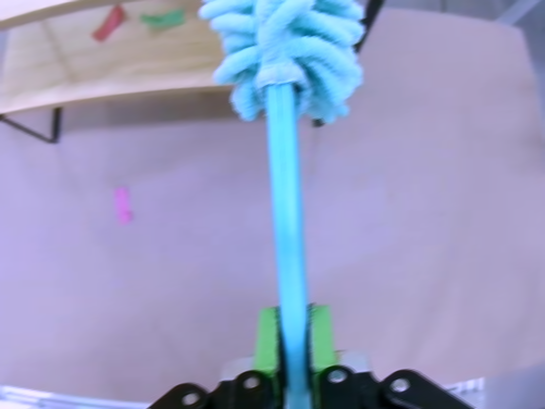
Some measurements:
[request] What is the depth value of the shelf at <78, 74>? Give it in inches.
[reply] Approx. 15.2in.
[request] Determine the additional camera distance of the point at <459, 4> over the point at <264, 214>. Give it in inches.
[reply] Approx. 38.0in.
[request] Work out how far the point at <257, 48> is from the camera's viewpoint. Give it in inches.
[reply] Approx. 5.3in.
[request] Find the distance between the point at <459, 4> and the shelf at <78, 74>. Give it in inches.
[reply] Approx. 67.9in.
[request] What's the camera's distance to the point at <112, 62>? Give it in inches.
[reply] Approx. 15.3in.
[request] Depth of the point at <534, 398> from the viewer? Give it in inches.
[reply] Approx. 55.9in.
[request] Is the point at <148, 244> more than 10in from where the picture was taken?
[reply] Yes.
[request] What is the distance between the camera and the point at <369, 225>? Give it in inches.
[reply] Approx. 21.4in.
